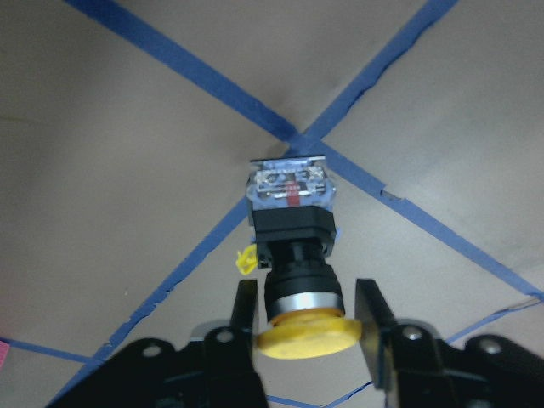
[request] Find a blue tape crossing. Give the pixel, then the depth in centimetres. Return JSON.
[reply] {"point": [303, 140], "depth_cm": 18.8}
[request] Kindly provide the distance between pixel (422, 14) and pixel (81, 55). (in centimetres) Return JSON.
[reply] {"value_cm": 13.3}
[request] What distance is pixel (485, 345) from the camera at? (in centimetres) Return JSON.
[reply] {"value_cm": 10.2}
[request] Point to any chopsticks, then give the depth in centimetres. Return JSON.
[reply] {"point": null, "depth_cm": null}
